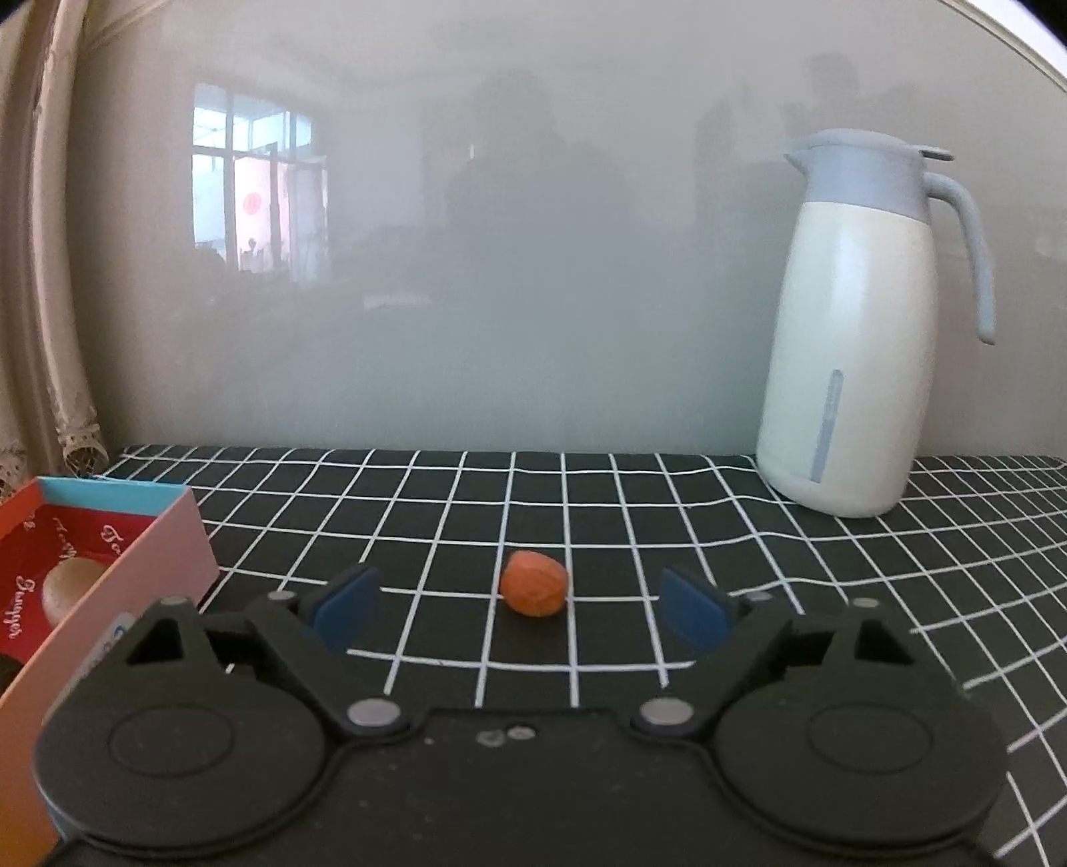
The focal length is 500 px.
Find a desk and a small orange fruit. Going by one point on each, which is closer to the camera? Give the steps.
Desk: pixel (734, 534), depth ≈ 28.5 cm
Small orange fruit: pixel (534, 591), depth ≈ 22.1 cm
Comparison: 22.1 < 28.5
Answer: small orange fruit
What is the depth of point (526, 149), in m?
0.335
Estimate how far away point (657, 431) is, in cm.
41.0
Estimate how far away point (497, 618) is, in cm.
23.0
